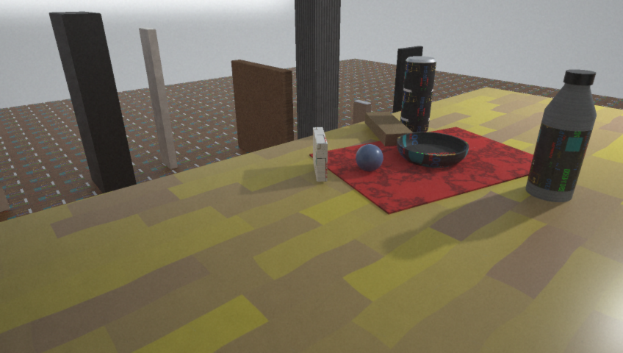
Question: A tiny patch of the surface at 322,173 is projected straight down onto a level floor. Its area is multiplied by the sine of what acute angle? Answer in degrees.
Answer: 0°.

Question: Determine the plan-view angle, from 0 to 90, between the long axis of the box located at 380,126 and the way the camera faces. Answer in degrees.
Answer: 7°.

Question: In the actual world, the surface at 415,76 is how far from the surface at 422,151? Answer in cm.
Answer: 15 centimeters.

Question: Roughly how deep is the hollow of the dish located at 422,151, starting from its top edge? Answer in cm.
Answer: 2 centimeters.

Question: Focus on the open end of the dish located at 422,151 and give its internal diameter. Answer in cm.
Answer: 10 centimeters.

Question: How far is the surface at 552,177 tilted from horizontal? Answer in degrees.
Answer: 90°.

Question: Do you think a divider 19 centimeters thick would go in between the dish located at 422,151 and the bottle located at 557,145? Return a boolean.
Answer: False

